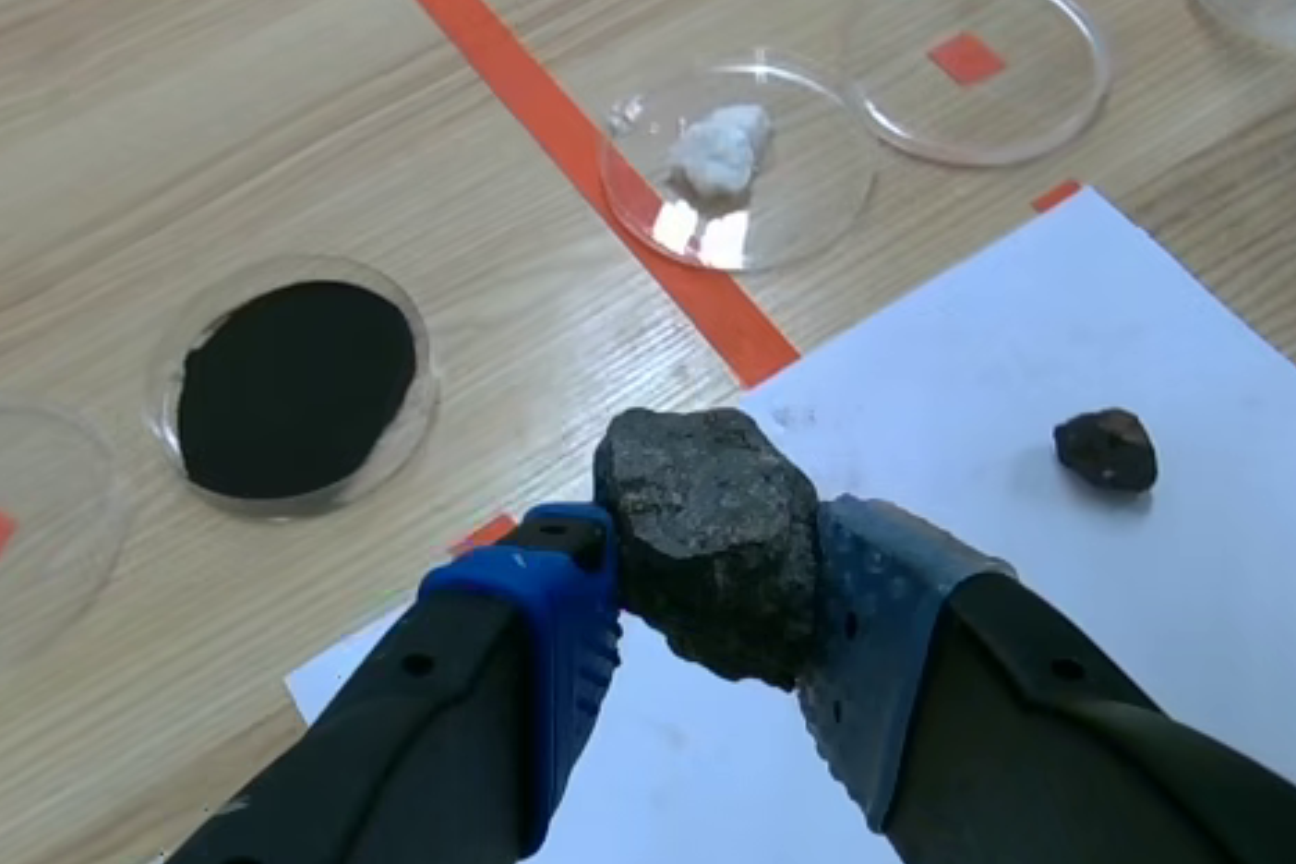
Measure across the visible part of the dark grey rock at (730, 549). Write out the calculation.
Actual size ≈ 2.4 cm
Edges: (621, 549), (818, 549)
Size in the image = 818 - 621 = 197 px
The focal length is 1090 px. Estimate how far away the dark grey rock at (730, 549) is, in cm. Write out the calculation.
Depth = focal length · actual size / size in the image = 1090 · 2.4 / 197 = 13.3 cm
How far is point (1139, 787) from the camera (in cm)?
8.3
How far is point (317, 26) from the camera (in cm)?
40.1
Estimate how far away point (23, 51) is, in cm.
40.4
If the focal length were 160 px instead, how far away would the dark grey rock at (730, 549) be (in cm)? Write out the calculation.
Depth = focal length · actual size / size in the image = 160 · 2.4 / 197 = 1.9 cm
